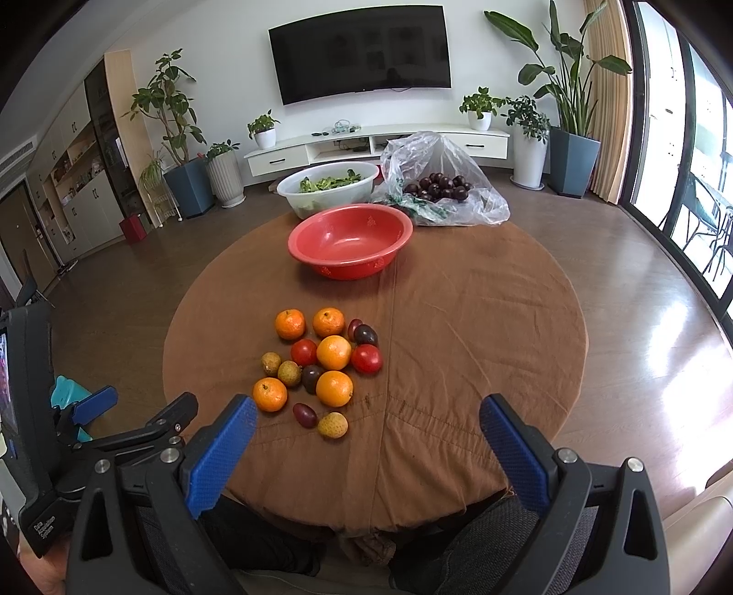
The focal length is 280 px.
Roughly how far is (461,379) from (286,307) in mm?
260

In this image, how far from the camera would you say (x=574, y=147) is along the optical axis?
52.98 inches

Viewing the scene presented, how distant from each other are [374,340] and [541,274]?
0.299 m

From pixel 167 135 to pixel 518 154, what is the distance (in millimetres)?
3017

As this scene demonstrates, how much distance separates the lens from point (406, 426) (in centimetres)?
25.3

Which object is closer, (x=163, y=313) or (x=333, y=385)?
(x=333, y=385)

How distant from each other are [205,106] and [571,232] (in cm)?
304.1

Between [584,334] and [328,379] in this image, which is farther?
[584,334]

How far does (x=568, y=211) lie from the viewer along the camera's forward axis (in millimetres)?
1533

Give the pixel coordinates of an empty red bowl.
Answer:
(351,239)

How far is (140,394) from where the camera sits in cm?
88.6

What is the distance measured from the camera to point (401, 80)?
158.1cm

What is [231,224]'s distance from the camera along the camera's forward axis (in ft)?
6.174

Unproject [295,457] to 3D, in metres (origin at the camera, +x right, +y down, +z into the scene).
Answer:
(-0.070, 0.135, 0.242)

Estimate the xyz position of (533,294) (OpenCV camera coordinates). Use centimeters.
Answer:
(24.3, -3.4, 35.9)

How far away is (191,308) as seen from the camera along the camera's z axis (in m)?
0.434

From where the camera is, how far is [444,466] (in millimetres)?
220

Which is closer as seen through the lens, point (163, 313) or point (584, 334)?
point (584, 334)
